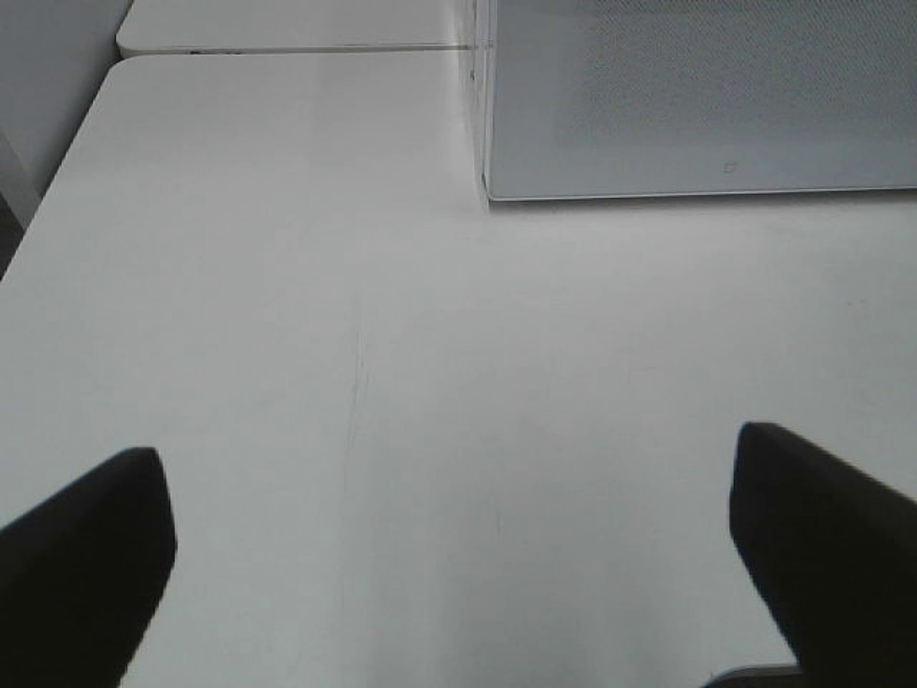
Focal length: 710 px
sideways alignment to the microwave near (603, 96) (cm) = 10.6 right
distance camera to the microwave near (603, 96) (cm) = 48.1
wrist image vertical delta from the gripper's centerline to the microwave near (603, 96) (cm) = 3.9 up
